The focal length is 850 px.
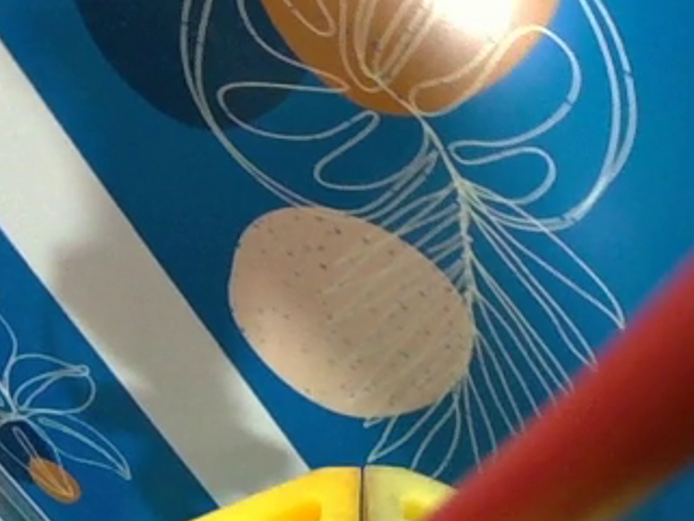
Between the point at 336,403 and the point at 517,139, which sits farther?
the point at 336,403

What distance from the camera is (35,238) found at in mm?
632

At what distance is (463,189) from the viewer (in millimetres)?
459

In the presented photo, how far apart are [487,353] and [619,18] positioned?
0.226 metres

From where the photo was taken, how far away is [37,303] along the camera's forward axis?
67.8 centimetres

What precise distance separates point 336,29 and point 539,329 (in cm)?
20.8

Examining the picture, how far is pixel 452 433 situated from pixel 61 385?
35.3 centimetres

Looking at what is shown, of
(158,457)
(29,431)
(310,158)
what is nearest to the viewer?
(310,158)

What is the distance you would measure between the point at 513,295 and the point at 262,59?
0.194m

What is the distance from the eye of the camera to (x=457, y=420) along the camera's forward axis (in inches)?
22.34

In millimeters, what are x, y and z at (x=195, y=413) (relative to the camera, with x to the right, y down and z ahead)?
(-119, 120, 681)

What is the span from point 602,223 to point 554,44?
0.330ft

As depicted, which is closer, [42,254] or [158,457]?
[42,254]

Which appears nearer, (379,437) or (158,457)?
(379,437)

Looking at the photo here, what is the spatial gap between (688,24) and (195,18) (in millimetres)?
256

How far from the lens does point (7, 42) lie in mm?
529

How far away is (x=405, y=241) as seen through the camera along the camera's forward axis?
496 mm

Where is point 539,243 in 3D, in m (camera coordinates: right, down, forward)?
(0.105, -0.010, 0.461)

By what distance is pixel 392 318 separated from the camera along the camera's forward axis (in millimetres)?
537

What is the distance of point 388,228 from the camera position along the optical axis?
0.496 m

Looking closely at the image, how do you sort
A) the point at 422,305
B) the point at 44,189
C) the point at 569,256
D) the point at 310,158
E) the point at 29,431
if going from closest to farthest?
the point at 569,256 → the point at 310,158 → the point at 422,305 → the point at 44,189 → the point at 29,431

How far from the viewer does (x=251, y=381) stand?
63.0 cm

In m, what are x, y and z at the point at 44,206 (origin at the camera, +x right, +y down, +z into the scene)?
(-0.216, -0.039, 0.607)
